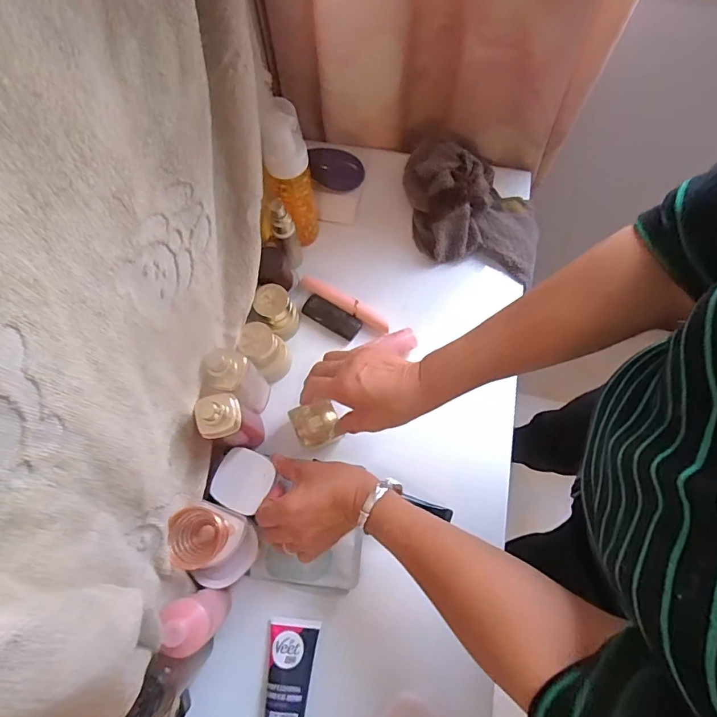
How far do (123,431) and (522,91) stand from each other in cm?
55.7

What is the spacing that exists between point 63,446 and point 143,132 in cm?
18.1

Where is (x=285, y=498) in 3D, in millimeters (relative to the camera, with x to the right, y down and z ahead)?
(-67, 129, 411)

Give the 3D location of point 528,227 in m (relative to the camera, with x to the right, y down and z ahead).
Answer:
(0.217, -0.168, 0.573)

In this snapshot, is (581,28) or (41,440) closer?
(41,440)

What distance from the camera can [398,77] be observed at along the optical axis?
53.9cm

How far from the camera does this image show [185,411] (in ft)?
1.255

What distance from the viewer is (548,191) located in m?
0.710

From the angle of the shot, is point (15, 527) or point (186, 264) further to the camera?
point (186, 264)

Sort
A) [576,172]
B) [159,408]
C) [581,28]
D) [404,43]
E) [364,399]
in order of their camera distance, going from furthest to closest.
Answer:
[576,172] > [404,43] > [581,28] > [364,399] > [159,408]

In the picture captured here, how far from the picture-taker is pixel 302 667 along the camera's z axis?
430 mm

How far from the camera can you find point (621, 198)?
0.692m

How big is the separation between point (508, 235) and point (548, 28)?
212mm

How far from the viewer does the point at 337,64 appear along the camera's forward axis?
1.695 ft

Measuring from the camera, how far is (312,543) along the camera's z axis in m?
0.408

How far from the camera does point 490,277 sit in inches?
22.64

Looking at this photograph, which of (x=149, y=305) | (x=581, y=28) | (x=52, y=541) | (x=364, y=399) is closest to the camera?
(x=52, y=541)

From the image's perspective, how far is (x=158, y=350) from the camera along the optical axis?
32.8cm

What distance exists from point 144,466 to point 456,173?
460 mm

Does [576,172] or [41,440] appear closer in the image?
[41,440]

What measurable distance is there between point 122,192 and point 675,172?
2.403 ft

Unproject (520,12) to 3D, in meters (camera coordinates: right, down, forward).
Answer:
(0.164, -0.348, 0.451)

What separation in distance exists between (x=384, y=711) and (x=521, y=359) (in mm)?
347
